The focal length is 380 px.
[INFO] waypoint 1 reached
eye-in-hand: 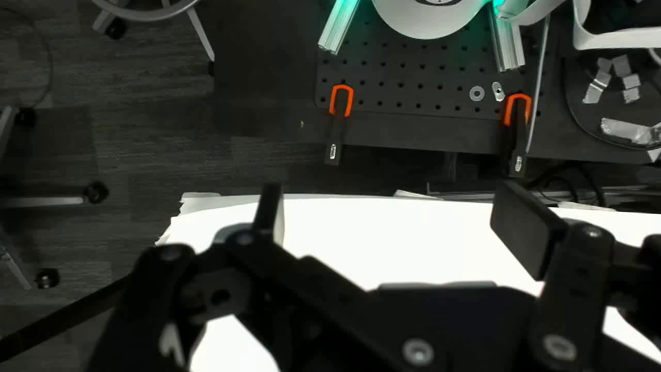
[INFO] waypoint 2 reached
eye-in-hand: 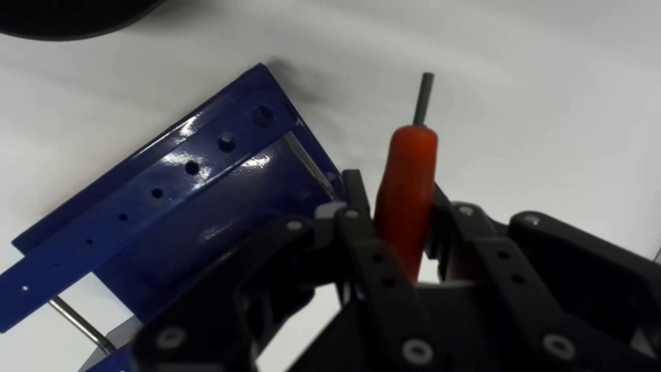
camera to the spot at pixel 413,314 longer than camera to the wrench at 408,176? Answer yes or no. no
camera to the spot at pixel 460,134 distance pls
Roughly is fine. 11 inches
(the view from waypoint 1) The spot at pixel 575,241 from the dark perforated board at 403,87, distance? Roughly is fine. 18 inches
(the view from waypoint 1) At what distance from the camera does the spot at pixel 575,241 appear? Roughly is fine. 4 inches
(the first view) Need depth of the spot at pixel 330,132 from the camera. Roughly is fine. 21 inches
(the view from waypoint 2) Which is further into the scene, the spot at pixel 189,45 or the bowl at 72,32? the spot at pixel 189,45
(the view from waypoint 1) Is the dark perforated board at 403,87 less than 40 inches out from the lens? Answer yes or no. yes
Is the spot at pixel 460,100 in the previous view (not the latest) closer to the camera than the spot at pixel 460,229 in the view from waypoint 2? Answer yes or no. no
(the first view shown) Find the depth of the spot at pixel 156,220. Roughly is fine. 57 inches
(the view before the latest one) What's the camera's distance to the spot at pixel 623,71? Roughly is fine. 19 inches
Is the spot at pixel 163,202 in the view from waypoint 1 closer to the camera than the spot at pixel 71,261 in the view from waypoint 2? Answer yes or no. no
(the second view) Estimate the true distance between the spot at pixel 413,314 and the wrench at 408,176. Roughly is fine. 3 inches
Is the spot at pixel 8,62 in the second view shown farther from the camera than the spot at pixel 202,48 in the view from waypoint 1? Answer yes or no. no
